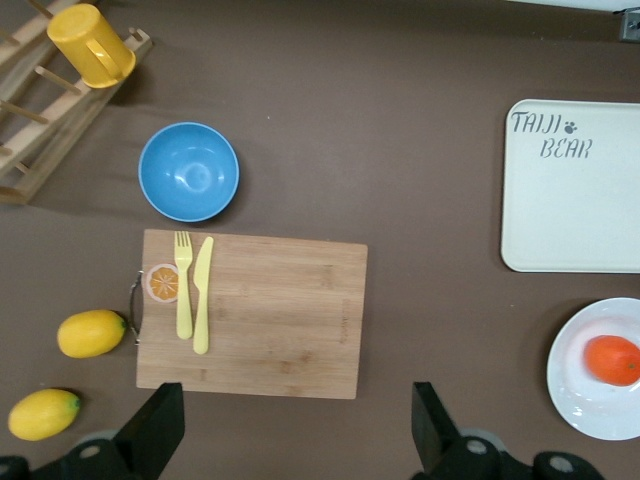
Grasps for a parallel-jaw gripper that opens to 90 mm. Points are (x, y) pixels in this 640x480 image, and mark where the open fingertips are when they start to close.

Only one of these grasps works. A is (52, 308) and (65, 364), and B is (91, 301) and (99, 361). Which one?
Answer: B

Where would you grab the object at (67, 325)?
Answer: [[91, 303], [101, 359]]

